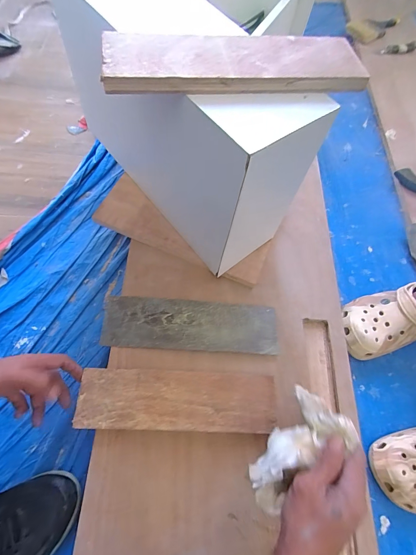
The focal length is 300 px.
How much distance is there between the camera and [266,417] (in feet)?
1.489

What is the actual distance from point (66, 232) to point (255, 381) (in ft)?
1.702

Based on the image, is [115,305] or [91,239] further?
[91,239]

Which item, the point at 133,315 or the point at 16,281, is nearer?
the point at 133,315

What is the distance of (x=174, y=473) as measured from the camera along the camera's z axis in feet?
1.416

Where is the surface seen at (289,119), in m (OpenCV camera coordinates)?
(0.095, -0.185, 0.353)

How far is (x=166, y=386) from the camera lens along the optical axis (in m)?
0.456

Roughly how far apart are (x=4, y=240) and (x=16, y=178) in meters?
0.190

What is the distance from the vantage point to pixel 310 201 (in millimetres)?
649

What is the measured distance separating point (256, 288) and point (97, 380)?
1.001ft

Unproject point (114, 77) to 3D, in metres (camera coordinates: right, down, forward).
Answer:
(-0.094, -0.200, 0.302)

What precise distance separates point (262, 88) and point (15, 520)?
2.066 ft

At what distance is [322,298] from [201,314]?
0.234 meters

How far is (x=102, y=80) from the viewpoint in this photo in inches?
11.77

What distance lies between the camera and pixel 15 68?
93.6 cm

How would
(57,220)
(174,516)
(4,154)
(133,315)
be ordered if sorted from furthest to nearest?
1. (4,154)
2. (57,220)
3. (133,315)
4. (174,516)

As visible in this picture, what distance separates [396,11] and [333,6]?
22.3 cm

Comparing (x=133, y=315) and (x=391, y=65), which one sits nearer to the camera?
(x=133, y=315)

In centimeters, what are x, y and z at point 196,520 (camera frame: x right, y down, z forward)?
(-1.5, 32.7, 40.6)

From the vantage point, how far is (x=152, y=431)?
17.51 inches

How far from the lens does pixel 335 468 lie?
0.329 meters

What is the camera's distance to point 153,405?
443 mm

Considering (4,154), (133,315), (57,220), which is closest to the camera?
(133,315)
